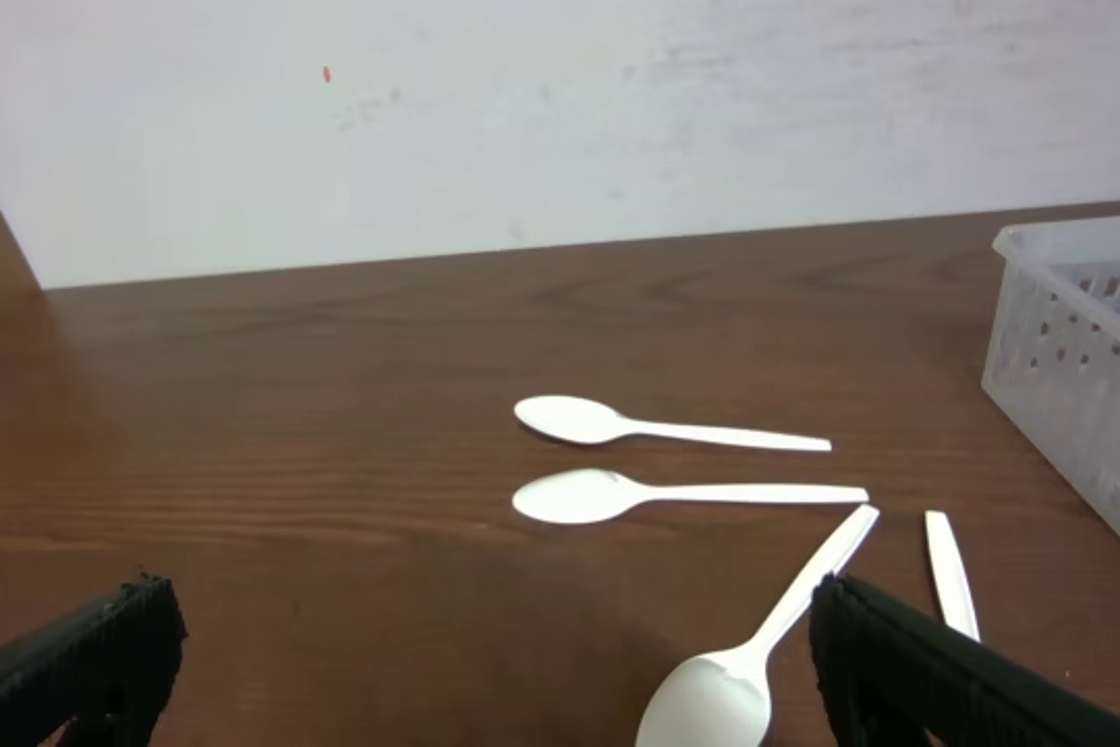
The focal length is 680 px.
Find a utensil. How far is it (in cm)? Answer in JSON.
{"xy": [581, 496], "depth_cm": 34.2}
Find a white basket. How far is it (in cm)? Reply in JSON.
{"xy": [1067, 360], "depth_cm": 29.6}
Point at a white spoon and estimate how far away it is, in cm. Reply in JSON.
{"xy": [712, 708], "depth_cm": 24.1}
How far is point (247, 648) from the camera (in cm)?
29.1
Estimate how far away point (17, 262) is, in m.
0.650
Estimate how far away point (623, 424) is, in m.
0.377
